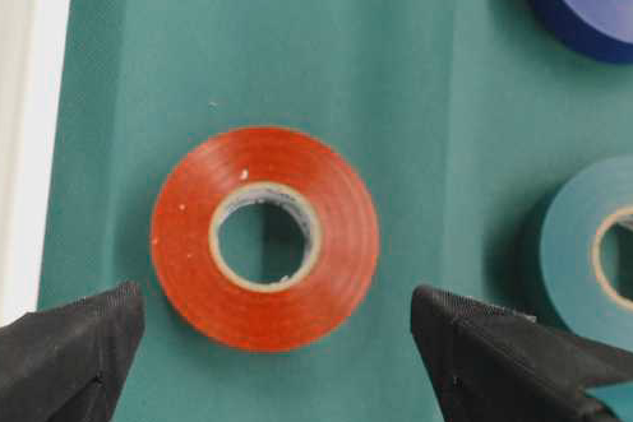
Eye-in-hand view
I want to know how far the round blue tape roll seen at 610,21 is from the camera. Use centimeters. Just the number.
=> 29.1
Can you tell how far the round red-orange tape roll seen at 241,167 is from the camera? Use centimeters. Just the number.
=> 26.7
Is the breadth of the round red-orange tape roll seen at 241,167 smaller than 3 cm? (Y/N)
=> N
